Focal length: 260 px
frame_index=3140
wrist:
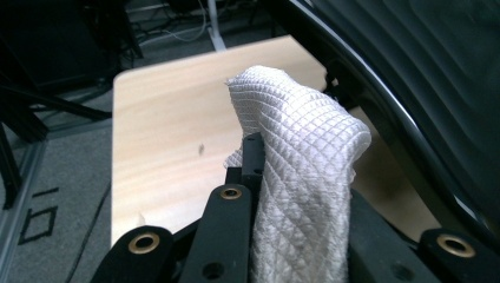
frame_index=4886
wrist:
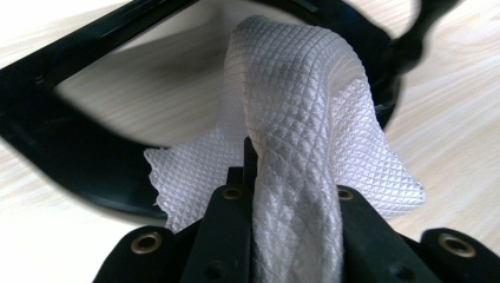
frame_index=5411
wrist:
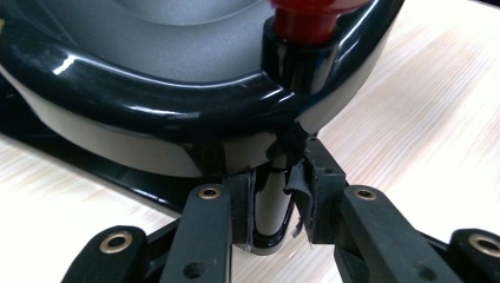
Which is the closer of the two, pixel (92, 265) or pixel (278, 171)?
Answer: pixel (92, 265)
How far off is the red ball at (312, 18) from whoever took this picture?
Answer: approx. 4.6 cm
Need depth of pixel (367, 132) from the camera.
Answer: approx. 19.3 cm
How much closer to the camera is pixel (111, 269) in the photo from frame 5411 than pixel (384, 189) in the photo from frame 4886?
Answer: 5.3 cm
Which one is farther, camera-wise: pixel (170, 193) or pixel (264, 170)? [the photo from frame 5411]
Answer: pixel (170, 193)
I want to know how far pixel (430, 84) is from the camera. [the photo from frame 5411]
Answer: approx. 23.0 cm
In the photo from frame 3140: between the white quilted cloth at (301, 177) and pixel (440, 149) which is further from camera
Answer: pixel (440, 149)
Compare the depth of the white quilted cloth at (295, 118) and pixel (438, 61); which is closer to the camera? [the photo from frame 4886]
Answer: the white quilted cloth at (295, 118)
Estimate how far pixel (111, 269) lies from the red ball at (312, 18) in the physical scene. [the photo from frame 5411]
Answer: approx. 6.2 cm
